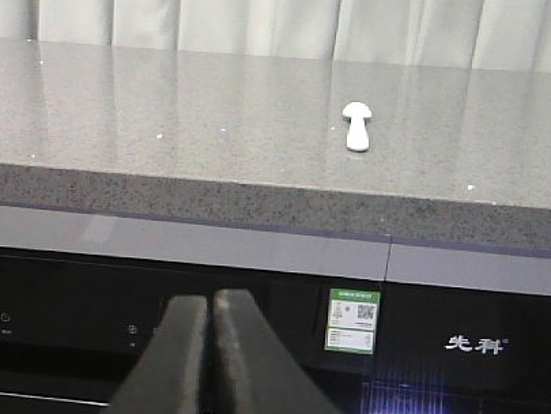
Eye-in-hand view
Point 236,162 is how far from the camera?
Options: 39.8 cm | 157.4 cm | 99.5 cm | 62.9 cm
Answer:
62.9 cm
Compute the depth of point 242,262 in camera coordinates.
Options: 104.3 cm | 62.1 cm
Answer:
62.1 cm
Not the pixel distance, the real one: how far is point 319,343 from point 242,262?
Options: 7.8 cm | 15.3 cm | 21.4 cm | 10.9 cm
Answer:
10.9 cm
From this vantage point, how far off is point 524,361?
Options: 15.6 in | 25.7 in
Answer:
25.7 in
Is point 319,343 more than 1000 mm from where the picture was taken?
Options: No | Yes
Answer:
No
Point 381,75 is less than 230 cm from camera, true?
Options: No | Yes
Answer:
Yes
